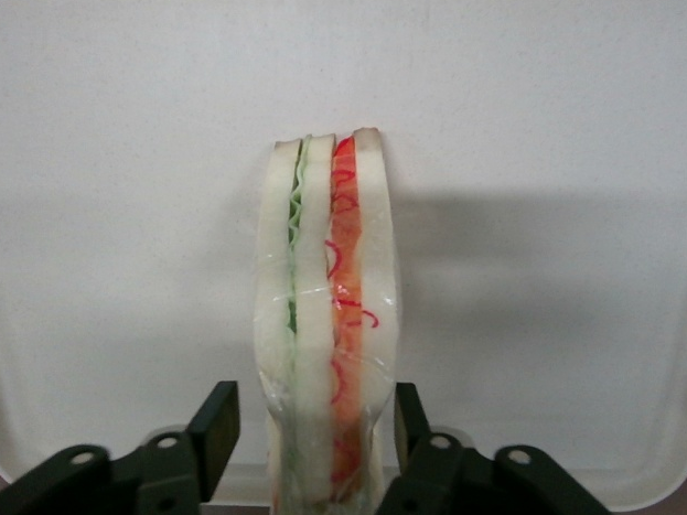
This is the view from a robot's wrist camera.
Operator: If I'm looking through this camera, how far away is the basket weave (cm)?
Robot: no basket weave visible
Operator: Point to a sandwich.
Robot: (x=326, y=312)
